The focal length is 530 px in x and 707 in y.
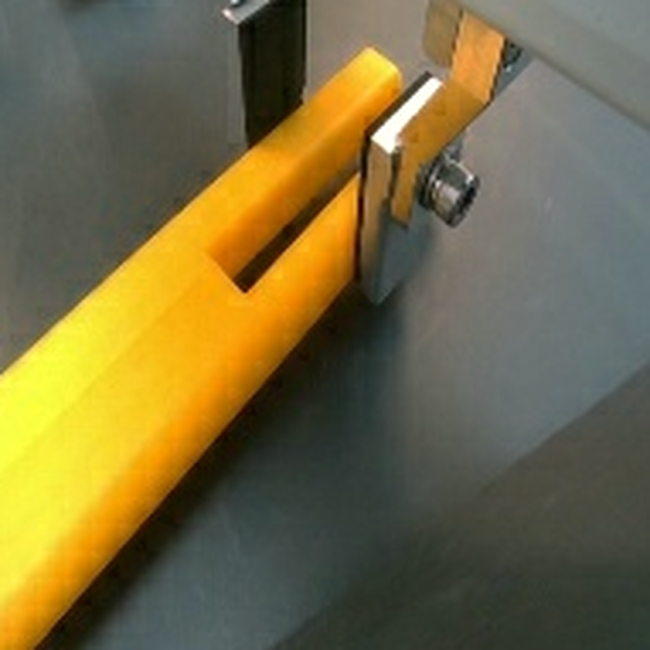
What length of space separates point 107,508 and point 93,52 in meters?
0.15

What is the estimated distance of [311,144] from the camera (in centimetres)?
14.4

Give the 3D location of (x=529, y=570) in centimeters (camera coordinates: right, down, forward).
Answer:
(3.5, 3.2, 9.4)

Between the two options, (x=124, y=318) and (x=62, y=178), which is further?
(x=62, y=178)

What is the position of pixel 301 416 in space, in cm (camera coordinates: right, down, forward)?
(-0.6, 1.7, 13.5)

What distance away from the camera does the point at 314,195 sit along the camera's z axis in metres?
0.15

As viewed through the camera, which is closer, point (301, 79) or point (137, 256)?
point (137, 256)

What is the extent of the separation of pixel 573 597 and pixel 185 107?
16.3 cm

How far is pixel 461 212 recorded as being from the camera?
0.12 metres

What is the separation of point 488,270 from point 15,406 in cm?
12.5

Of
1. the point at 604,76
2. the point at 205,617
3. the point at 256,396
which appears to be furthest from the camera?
the point at 256,396

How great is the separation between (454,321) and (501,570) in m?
0.06

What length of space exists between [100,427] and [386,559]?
0.07 meters

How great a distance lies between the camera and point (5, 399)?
0.346 feet

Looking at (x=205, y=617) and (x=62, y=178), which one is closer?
(x=205, y=617)

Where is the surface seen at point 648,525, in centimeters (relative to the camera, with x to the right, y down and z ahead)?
(5.4, 2.5, 9.1)

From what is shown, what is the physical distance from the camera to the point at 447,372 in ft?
0.47

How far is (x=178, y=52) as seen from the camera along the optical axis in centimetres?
20.1

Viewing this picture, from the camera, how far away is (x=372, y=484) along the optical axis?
12.8 cm

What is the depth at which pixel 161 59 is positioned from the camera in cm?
19.9

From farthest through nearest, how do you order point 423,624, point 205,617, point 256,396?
point 256,396, point 205,617, point 423,624

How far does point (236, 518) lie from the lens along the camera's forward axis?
0.12 m

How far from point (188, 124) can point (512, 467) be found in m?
0.13
